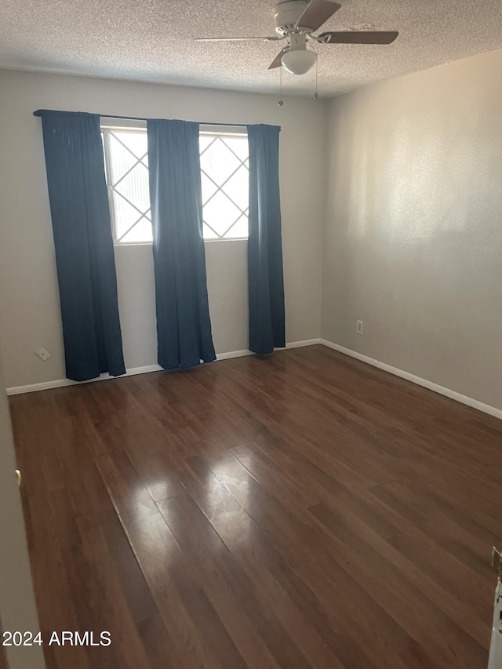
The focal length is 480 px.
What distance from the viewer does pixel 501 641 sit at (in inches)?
42.9

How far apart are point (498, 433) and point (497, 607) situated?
2.26 m

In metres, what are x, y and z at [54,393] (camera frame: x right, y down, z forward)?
(-1.58, 0.47, 3.87)

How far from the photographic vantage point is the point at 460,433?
10.1 feet

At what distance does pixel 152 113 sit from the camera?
3912mm

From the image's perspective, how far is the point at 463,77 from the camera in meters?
3.24

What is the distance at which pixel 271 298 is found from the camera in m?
4.68

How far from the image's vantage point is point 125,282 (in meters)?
4.07

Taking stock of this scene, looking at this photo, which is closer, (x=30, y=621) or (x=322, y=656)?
(x=30, y=621)

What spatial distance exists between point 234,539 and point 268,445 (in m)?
0.90

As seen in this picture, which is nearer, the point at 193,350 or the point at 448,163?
the point at 448,163

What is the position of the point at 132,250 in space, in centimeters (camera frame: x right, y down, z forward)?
(-100, -71, 406)

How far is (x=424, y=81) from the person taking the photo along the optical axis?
3.52m

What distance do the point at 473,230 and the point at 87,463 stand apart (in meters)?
2.93

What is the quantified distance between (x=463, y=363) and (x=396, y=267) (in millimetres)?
991

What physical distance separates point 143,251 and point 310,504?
2636mm

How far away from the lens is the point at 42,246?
3.74 meters

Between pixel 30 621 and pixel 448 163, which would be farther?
pixel 448 163

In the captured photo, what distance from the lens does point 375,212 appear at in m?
4.17

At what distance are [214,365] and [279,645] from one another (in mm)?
3000

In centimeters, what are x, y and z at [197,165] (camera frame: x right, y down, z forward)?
(-45, -143, 406)

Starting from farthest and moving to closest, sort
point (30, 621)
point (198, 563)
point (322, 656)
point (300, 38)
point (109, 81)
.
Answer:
point (109, 81) > point (300, 38) > point (198, 563) > point (322, 656) > point (30, 621)

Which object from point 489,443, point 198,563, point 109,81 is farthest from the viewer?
point 109,81
